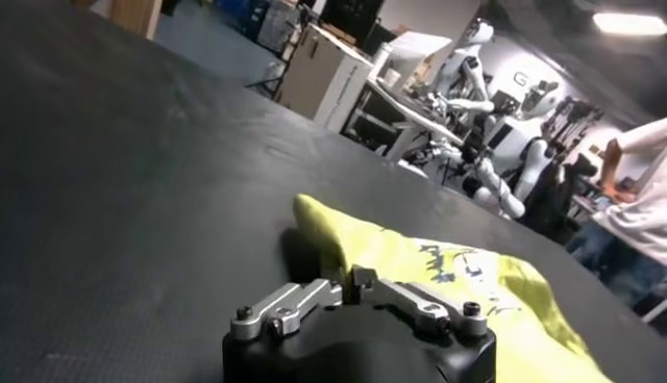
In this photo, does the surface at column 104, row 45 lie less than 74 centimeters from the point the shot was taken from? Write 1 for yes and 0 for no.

1

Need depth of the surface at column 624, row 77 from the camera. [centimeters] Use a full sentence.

The surface at column 624, row 77 lies at roughly 640.3 centimeters from the camera.

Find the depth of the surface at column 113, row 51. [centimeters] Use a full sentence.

From where the picture was taken, the surface at column 113, row 51 is about 39.5 centimeters away.

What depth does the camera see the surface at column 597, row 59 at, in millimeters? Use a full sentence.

The surface at column 597, row 59 sits 6451 millimeters from the camera.

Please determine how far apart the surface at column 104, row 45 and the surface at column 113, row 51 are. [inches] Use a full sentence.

In the real scene, the surface at column 104, row 45 and the surface at column 113, row 51 are separated by 0.5 inches, point to point.

